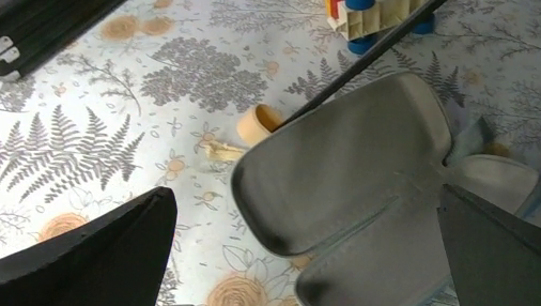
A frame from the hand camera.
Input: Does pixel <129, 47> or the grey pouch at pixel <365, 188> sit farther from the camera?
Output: pixel <129, 47>
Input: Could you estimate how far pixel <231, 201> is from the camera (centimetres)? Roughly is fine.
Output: 36 centimeters
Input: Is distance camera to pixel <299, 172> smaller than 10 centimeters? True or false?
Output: false
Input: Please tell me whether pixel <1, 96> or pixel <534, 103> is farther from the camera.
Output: pixel <1, 96>
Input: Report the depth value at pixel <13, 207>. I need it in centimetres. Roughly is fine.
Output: 38 centimeters
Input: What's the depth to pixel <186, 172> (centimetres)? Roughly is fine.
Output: 38 centimeters
